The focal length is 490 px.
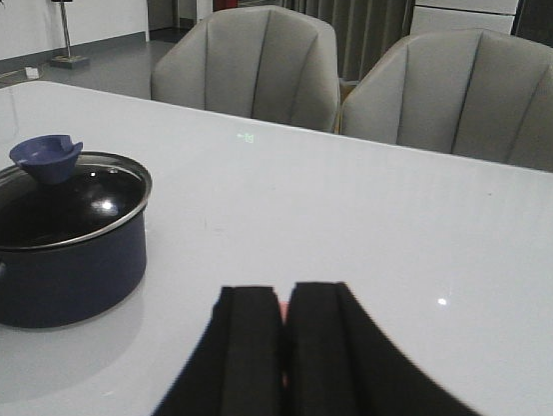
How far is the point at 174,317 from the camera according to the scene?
1.508ft

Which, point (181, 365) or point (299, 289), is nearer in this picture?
point (299, 289)

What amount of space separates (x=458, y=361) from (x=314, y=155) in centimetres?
45.6

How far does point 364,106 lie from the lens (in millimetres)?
1082

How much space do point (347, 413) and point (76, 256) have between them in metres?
0.368

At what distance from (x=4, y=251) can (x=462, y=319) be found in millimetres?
410

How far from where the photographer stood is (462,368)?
0.427 m

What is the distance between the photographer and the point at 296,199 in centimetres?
67.9

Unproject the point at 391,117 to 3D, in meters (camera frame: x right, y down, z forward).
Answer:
(0.261, -0.205, 1.111)

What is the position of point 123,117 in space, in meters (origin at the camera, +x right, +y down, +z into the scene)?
(-0.295, -0.174, 0.939)

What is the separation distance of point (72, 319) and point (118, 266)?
0.060 m

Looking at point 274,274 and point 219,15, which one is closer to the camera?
point 274,274

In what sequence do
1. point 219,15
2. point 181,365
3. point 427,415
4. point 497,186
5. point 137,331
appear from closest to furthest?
point 427,415, point 181,365, point 137,331, point 497,186, point 219,15

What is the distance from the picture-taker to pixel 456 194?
71.7cm

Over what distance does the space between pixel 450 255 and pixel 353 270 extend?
12.4 centimetres

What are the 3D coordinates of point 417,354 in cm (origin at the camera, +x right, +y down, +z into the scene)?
(12.3, 12.7, 43.8)

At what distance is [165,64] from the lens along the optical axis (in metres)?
1.197

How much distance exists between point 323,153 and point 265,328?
746 millimetres

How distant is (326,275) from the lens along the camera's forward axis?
53.2cm

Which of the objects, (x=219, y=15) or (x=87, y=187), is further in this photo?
(x=219, y=15)

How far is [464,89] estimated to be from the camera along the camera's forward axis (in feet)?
3.579

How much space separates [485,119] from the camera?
106.1cm

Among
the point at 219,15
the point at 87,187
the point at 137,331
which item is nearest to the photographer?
the point at 137,331
